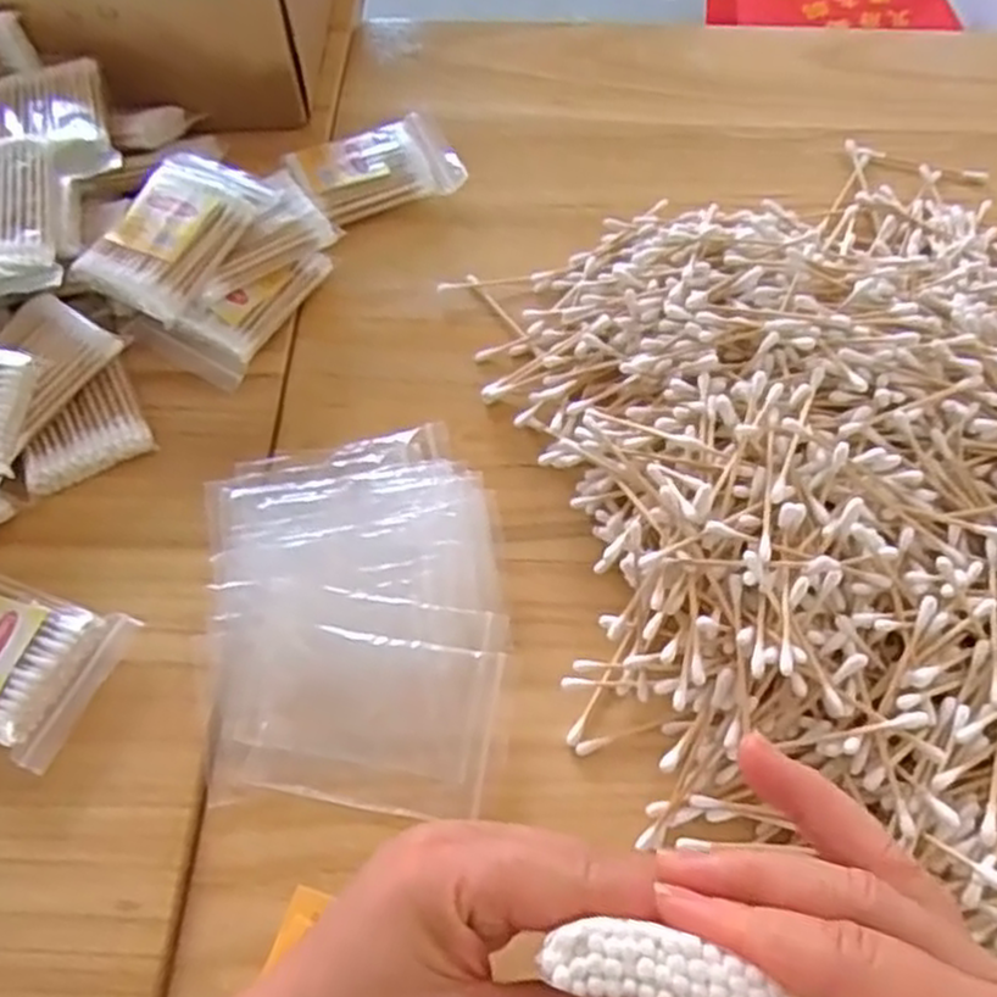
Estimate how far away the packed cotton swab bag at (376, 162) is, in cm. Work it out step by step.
Opposite edges: (310, 197), (452, 148)
Real size ≈ 8.5 cm
Size in the image = √((452 - 310)² + (197 - 148)²) = 150 px
Focal length ≈ 880 px
Depth = focal length · real size / size in the image = 880 · 8.5 / 150 = 49.9 cm
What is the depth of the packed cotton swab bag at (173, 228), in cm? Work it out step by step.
Opposite edges: (231, 166), (119, 302)
Real size ≈ 8.6 cm
Size in the image = √((231 - 119)² + (302 - 166)²) = 176 px
Depth = focal length · real size / size in the image = 880 · 8.6 / 176 = 43.0 cm
